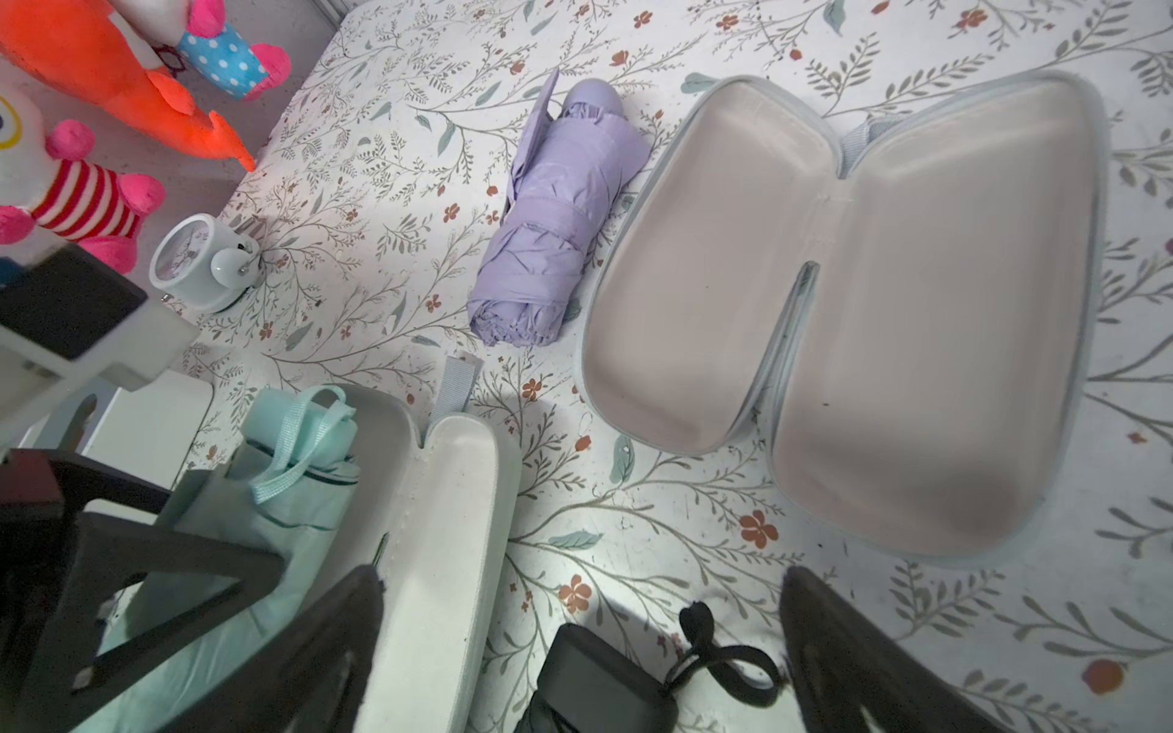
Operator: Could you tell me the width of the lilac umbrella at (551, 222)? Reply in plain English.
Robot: Best guess: 6.5 centimetres.
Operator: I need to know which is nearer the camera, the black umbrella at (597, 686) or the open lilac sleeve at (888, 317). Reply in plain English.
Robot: It looks like the black umbrella is nearer.
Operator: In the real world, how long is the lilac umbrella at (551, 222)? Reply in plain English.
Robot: Approximately 17.1 centimetres.
